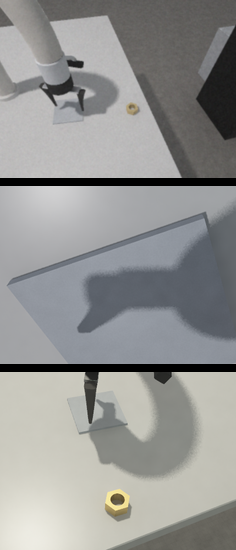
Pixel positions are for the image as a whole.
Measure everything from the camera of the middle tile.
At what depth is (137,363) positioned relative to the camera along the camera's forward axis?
0.171 m

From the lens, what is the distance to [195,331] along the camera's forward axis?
0.153 m

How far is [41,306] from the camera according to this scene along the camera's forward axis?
0.148 metres

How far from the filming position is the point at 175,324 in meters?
0.150

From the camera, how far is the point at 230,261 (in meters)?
0.130

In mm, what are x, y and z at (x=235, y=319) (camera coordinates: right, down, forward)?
(69, 26, 152)

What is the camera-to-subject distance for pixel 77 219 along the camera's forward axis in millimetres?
122

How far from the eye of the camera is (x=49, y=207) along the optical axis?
0.120 m

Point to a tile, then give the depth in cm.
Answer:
(135, 309), 14.5 cm

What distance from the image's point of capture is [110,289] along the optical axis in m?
0.139
